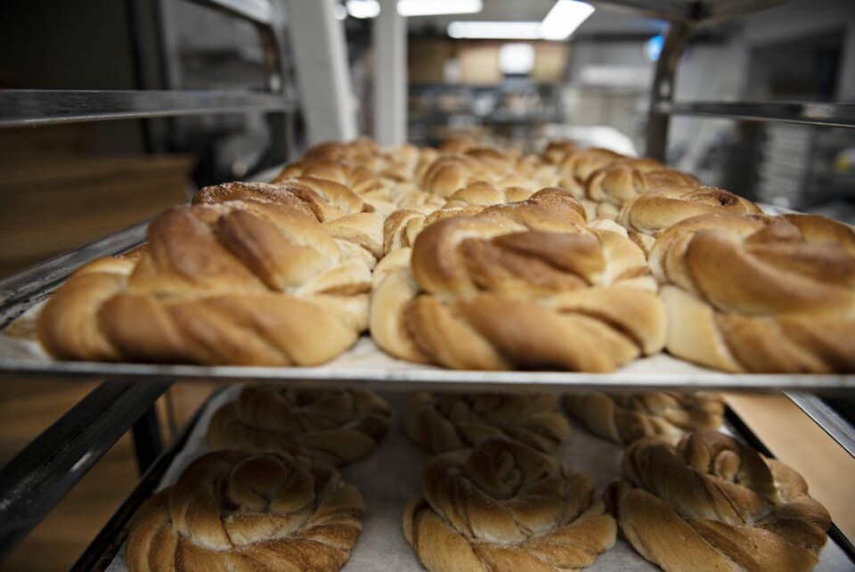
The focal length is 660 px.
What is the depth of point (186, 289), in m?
0.26
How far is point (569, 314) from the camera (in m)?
0.26
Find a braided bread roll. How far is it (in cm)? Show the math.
Location: (223, 290)
Opposite edges: (38, 322), (380, 255)
Apparent size = sqrt((380 - 38)^2 + (322 - 255)^2) = 349 px
True size: about 13.6 cm
Distance = focal length * true size / apparent size = 660 * 13.6 / 349 = 25.7 cm
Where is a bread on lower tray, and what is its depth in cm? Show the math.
Location: (716, 506)
Opposite edges: (611, 485), (825, 531)
Apparent size = sqrt((825 - 611)^2 + (531 - 485)^2) = 219 px
True size: about 11.0 cm
Distance = focal length * true size / apparent size = 660 * 11.0 / 219 = 33.2 cm
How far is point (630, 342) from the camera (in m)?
0.26
